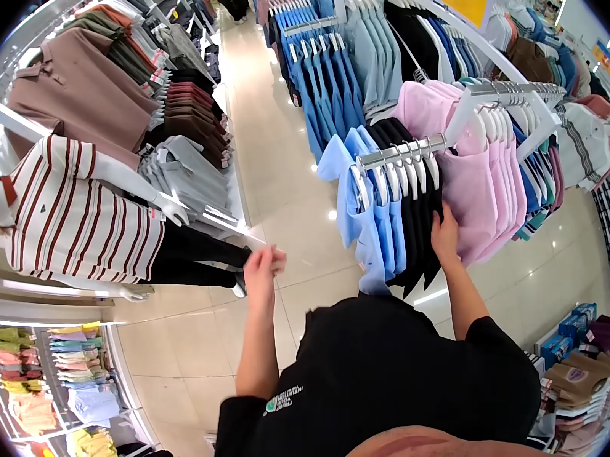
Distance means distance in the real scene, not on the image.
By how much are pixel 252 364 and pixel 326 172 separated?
2.302 feet

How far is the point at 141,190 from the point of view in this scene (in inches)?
28.42

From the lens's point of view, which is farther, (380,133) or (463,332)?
(380,133)

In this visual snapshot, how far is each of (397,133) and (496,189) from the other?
1.017 feet

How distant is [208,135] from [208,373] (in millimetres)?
1975

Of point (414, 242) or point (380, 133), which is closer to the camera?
point (414, 242)

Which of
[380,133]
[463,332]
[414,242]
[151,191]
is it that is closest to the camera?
[463,332]

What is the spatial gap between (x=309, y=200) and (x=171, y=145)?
43.53 inches

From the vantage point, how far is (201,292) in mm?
1773

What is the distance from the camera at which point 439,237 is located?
0.504 meters

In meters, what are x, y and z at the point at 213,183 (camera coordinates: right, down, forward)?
(-0.623, -0.309, 1.491)

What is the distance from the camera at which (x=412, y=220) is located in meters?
0.526

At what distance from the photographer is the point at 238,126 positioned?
2.126 m

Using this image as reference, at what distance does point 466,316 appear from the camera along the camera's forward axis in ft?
1.285

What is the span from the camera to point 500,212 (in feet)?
1.257

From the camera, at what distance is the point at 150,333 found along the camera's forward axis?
6.104 ft

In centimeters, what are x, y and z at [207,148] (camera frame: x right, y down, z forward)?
(-65.5, -54.2, 142.4)

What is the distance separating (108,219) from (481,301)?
1.072 meters

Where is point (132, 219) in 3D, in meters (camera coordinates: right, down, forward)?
(-0.630, -0.042, 0.689)

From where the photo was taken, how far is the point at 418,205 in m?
0.517

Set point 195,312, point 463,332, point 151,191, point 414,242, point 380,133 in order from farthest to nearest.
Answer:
point 195,312
point 151,191
point 380,133
point 414,242
point 463,332

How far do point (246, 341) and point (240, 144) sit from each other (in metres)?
1.987
